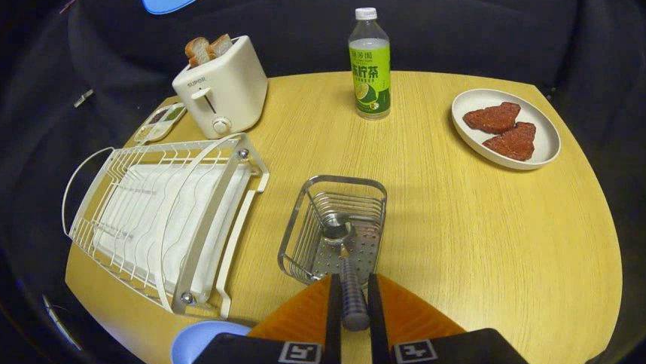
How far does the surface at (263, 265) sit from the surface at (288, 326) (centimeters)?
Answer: Around 19.4 cm, point to point.
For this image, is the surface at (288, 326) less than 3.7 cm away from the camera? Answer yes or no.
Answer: no
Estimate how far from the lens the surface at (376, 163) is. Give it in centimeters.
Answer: 33.1 cm or so.
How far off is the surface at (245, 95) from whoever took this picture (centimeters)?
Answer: The surface at (245, 95) sits about 39.5 cm away.
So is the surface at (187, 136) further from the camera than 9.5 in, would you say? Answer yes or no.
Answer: yes
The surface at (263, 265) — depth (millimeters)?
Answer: 268 mm from the camera.
